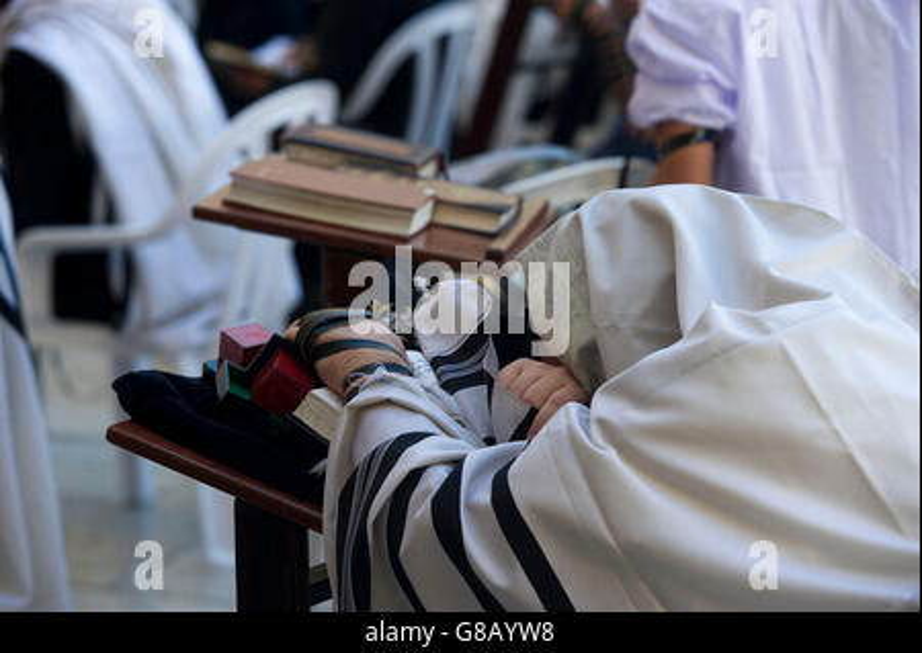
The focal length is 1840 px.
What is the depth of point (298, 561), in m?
2.230
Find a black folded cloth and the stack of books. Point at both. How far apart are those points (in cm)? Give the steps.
Black folded cloth: pixel (224, 430), depth ≈ 213.5 cm
Stack of books: pixel (367, 185), depth ≈ 279.1 cm
Offset in the image plane ≈ 36.1 cm
Depth offset = 279.1 - 213.5 = 65.6 cm
Distance = √(offset in the image plane² + depth offset²) = √(36.1² + 65.6²) = 74.9 cm
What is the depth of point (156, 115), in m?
3.559
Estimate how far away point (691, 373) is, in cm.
182.7
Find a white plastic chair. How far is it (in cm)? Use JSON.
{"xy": [121, 236], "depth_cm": 336.7}
